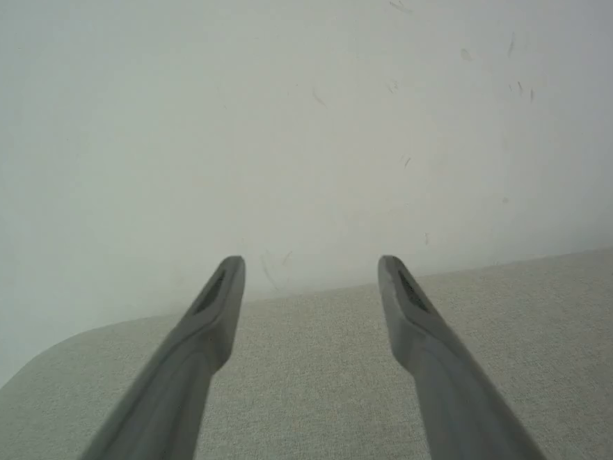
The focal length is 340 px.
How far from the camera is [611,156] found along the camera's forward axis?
49.1 centimetres

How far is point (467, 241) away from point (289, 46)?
0.41 meters

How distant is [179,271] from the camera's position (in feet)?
1.85

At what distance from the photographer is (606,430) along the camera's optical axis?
191 millimetres

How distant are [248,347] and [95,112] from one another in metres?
0.38

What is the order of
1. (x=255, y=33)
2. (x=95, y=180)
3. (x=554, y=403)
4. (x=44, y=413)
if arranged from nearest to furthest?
(x=554, y=403), (x=44, y=413), (x=255, y=33), (x=95, y=180)

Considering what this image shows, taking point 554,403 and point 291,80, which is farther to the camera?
point 291,80

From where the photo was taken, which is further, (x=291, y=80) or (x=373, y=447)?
(x=291, y=80)

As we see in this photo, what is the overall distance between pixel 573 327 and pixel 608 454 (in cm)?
11.9

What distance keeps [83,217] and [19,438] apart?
0.31m

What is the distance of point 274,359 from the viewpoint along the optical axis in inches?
12.43

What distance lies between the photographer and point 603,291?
1.026ft

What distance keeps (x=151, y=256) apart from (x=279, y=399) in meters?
0.37

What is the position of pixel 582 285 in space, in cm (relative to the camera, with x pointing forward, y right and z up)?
(32.7, 28.2, -5.7)

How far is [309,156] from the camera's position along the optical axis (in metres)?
0.49

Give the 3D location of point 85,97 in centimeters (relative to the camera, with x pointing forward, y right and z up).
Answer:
(45.0, -29.4, 17.7)

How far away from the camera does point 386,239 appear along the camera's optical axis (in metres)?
0.55

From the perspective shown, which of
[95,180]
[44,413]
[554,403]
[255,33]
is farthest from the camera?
[95,180]

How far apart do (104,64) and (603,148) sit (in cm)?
72.8

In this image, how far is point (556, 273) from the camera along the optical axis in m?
0.36

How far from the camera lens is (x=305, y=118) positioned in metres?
0.46

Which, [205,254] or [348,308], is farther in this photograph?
[205,254]

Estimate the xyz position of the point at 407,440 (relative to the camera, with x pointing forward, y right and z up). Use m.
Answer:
(0.215, 0.064, -0.134)
